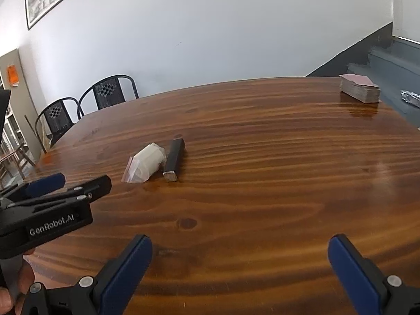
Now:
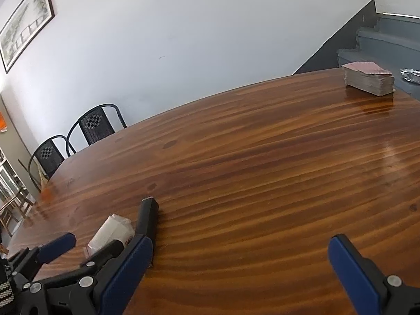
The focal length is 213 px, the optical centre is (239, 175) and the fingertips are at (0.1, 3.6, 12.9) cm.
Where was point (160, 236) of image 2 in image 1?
[184, 164]
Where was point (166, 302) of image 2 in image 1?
[185, 201]
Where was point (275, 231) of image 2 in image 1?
[269, 166]
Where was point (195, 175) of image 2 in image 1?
[213, 132]
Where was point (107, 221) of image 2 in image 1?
[146, 147]
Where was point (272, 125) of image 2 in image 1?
[274, 109]
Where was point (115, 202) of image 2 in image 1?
[145, 143]
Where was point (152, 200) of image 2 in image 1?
[181, 140]
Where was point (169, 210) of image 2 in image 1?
[192, 150]
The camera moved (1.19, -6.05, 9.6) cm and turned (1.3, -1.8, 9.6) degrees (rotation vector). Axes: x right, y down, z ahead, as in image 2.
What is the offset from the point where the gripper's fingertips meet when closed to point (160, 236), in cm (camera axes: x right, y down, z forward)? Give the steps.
Match in image 1: (184, 164)
Lens distortion: too large to triangulate
Estimated depth ~ 20.4 cm
Right of the camera ~ -8.2 cm
Down from the camera ~ 6.4 cm
Offset = (right, down, depth) - fingertips = (-8.2, 6.4, 20.4) - (0.1, 3.6, 12.9) = (-8.3, 2.8, 7.5) cm
Between the fingers? no
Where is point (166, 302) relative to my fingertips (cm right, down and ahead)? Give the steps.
Match in image 1: (185, 201)
Lens distortion: too large to triangulate
Estimated depth ~ 14.6 cm
Right of the camera ~ -6.0 cm
Down from the camera ~ 10.6 cm
Offset = (right, down, depth) - fingertips = (-6.0, 10.6, 14.6) - (0.1, 3.6, 12.9) = (-6.1, 7.0, 1.7) cm
Between the fingers? no
